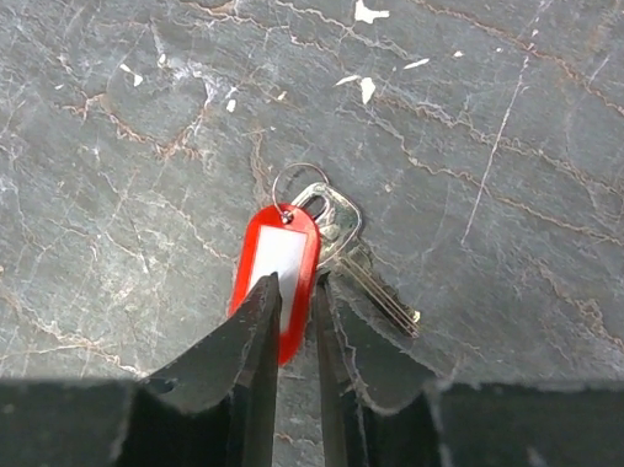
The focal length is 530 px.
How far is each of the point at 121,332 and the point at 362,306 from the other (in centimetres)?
7.3

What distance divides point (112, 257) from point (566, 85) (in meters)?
0.148

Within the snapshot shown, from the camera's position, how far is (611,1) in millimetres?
164

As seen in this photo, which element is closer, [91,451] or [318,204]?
[91,451]

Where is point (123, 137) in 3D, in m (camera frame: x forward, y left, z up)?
(0.165, 0.059, 0.030)

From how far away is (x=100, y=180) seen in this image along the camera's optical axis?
163mm

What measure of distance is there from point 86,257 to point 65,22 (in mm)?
77

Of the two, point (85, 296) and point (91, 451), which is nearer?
point (91, 451)

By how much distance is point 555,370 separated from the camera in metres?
0.155

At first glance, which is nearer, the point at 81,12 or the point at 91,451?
the point at 91,451

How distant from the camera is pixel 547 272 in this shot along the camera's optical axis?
0.515ft

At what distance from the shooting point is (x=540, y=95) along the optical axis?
0.532 feet

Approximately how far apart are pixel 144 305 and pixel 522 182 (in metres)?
0.119

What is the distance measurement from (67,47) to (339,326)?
131 mm

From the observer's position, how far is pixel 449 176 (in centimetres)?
16.0

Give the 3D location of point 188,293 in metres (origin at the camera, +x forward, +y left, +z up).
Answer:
(0.159, 0.037, -0.018)

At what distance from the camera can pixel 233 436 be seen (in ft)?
0.190

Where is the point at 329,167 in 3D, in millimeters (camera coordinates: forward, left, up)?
(162, -5, 20)

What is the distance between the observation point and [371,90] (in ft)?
0.537

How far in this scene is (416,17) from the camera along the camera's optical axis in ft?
0.544

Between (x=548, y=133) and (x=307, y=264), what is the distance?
83 millimetres
